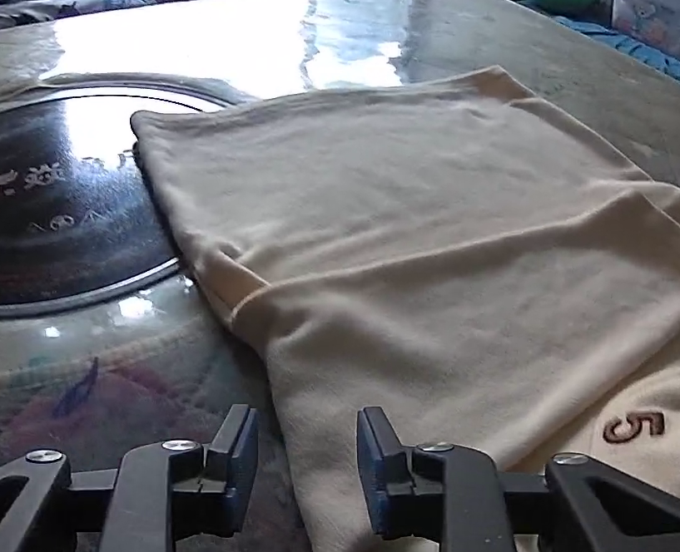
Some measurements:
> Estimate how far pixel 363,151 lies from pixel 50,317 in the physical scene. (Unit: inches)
7.8
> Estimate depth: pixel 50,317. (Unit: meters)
0.240
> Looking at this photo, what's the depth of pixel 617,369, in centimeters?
22.0
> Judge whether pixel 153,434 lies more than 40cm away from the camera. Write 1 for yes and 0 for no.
0
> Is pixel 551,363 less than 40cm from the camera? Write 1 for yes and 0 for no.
1
